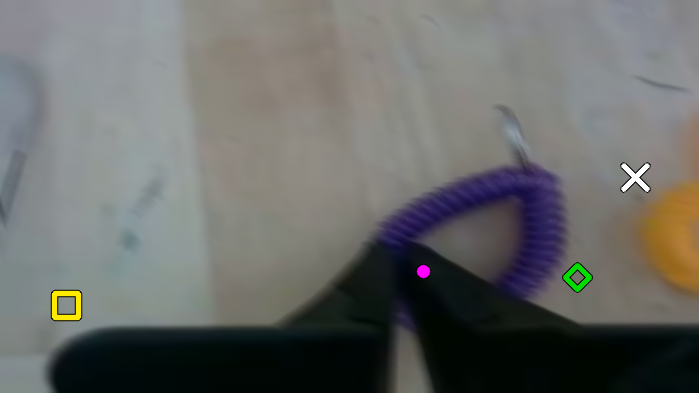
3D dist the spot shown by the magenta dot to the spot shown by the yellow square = 109 mm
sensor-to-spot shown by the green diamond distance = 98 mm
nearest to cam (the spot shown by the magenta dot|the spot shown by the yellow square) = the spot shown by the magenta dot
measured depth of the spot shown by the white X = 101 mm
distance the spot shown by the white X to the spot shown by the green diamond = 34 mm
